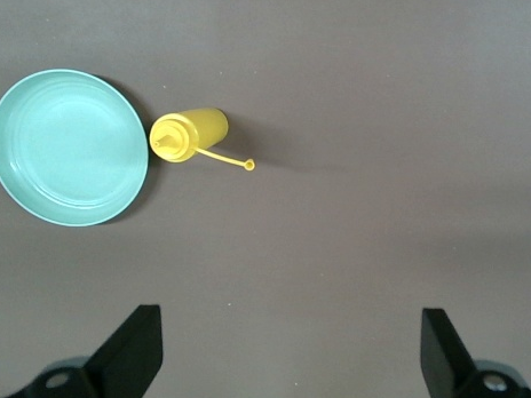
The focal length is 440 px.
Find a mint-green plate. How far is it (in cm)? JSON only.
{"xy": [68, 149], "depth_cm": 56.8}
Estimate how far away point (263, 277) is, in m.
0.60
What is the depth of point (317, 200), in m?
0.58
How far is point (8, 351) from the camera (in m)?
0.62
